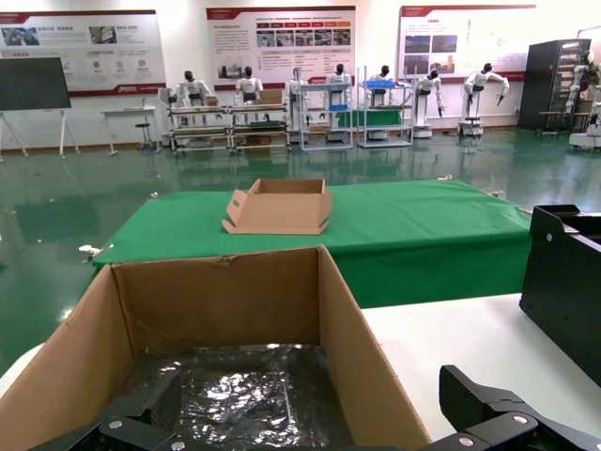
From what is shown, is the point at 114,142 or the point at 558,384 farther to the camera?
the point at 114,142

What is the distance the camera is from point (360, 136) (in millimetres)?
6895

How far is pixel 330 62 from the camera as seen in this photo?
7.417m

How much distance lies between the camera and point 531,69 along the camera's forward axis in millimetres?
7321

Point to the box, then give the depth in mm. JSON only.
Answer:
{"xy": [217, 301], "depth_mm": 436}

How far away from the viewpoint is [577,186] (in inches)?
156.50

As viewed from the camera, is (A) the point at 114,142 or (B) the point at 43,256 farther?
(A) the point at 114,142

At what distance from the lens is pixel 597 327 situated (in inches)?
16.14

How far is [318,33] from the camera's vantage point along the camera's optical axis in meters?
7.150

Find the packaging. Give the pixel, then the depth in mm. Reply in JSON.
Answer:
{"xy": [236, 399], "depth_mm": 371}

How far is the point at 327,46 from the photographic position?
23.863 ft

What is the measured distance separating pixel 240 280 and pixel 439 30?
8.328 m

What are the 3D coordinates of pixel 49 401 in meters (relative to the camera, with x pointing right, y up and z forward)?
(-0.186, -0.133, 0.272)

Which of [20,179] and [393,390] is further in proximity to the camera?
[20,179]

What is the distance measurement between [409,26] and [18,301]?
761.9 cm

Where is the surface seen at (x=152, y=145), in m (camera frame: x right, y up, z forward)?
(-2.773, 1.500, 7.001)

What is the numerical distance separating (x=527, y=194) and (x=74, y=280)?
4.137m

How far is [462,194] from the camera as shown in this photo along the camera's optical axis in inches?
48.86

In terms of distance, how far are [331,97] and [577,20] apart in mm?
5419
